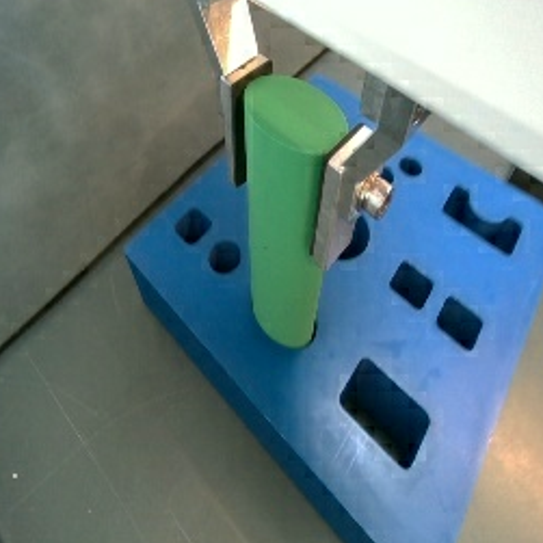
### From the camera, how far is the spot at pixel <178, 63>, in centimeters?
33.5

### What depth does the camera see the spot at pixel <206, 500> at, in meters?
0.211

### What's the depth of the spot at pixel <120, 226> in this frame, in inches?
12.2

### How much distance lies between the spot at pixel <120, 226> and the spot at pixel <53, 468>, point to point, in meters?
0.159

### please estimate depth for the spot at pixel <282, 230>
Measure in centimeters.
14.2

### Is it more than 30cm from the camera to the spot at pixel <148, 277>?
no

